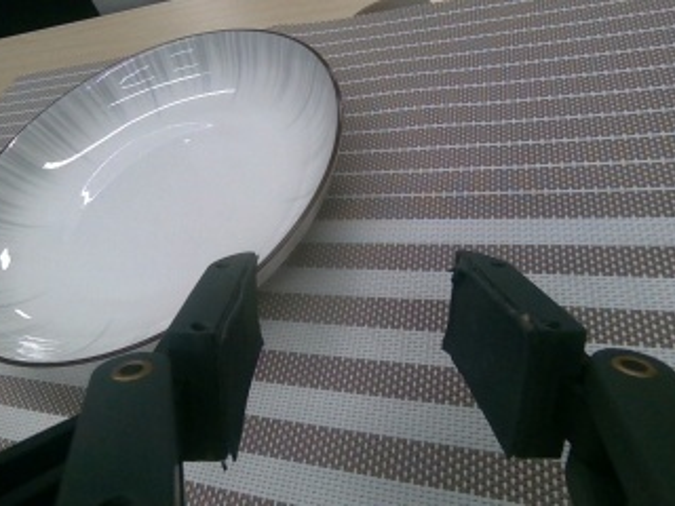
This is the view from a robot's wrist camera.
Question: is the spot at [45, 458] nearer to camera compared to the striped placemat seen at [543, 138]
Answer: yep

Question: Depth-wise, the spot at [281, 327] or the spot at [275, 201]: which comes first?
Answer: the spot at [281, 327]

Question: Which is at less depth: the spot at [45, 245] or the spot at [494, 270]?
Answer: the spot at [494, 270]

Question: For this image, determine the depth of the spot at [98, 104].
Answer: 0.240 m

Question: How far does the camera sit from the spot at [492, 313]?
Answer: 0.083 m

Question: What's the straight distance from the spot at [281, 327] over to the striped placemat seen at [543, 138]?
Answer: 0.126 m

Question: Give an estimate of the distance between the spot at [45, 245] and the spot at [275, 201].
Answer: 0.117 m

